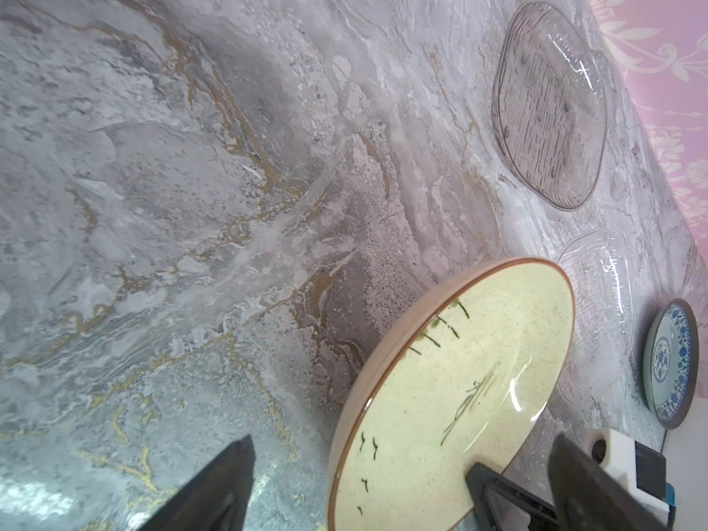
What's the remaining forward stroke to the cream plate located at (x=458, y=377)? 9.9 centimeters
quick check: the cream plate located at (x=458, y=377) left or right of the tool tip right
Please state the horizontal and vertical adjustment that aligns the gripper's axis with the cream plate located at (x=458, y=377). right: 3.9 centimeters, then down: 6.8 centimeters
